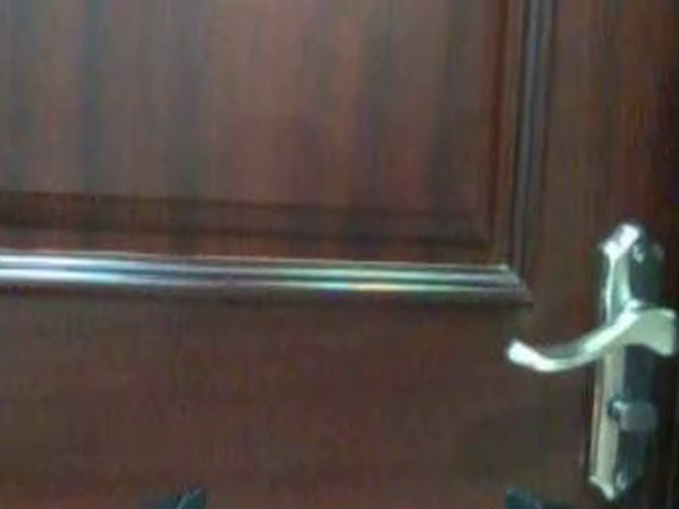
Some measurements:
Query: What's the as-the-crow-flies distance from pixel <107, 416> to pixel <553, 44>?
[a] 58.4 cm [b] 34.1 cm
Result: [b] 34.1 cm
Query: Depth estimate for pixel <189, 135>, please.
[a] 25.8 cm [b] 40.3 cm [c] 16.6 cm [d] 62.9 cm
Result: [b] 40.3 cm
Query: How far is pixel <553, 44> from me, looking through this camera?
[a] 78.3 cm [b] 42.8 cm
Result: [b] 42.8 cm
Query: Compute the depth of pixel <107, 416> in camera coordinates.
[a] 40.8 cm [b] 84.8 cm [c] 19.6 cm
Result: [a] 40.8 cm
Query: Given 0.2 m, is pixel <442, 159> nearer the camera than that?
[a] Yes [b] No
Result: [b] No
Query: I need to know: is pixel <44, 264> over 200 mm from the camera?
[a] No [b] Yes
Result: [b] Yes
